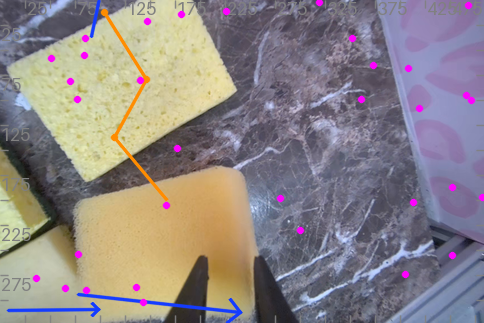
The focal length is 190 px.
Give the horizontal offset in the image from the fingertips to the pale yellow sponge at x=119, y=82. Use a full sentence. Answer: The TCP must translate sideways to align with the pale yellow sponge at x=119, y=82, by 7.5 centimetres to the left.
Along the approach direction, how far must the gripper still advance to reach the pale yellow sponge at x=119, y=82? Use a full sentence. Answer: To be level with the pale yellow sponge at x=119, y=82, the gripper must still advance 7.2 centimetres.
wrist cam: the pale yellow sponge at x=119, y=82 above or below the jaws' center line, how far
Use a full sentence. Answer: Relative to where the jaws point in the wrist view, the pale yellow sponge at x=119, y=82 is 7.4 centimetres up.
